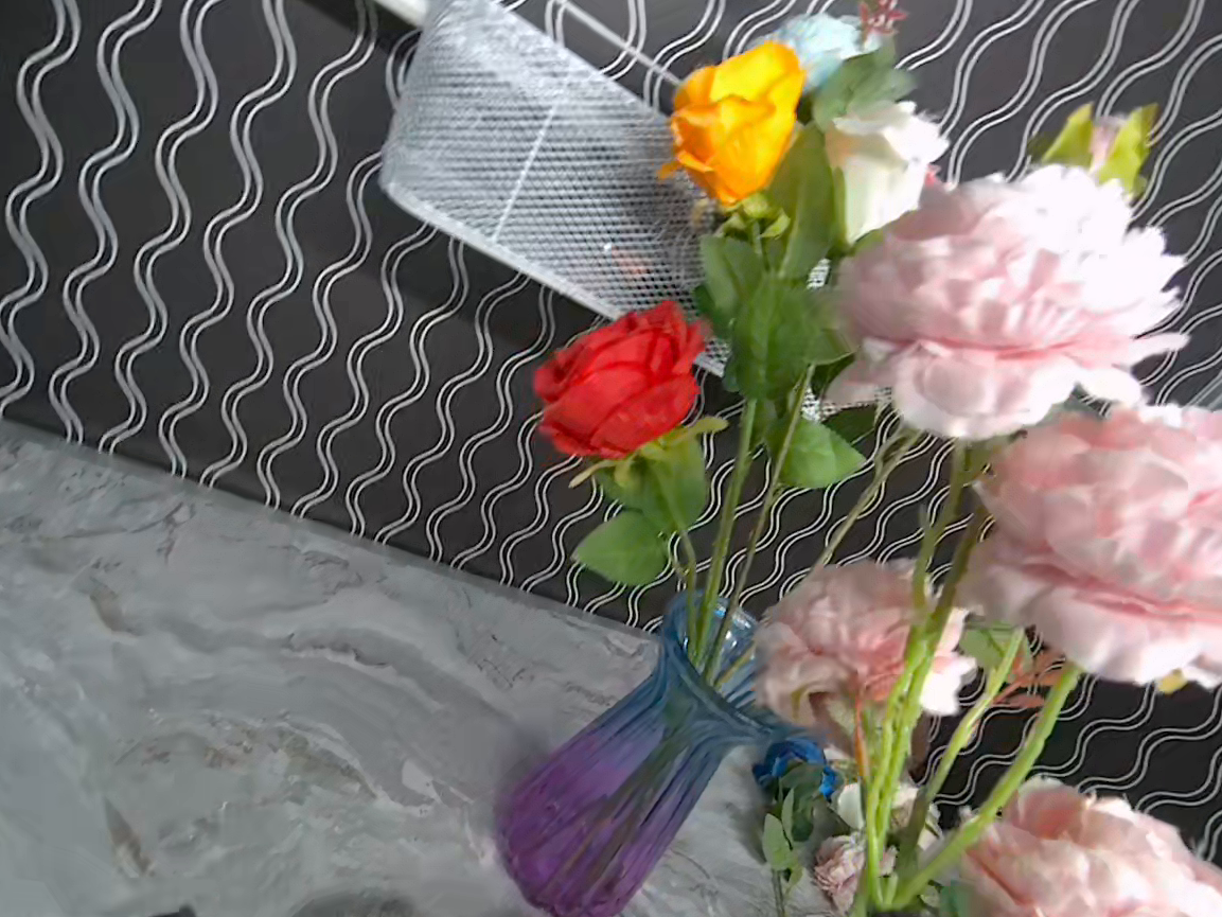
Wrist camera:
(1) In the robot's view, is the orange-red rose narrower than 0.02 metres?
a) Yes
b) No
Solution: b) No
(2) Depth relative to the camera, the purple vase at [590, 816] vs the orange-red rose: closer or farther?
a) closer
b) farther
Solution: b) farther
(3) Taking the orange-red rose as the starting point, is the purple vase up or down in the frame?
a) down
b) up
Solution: a) down
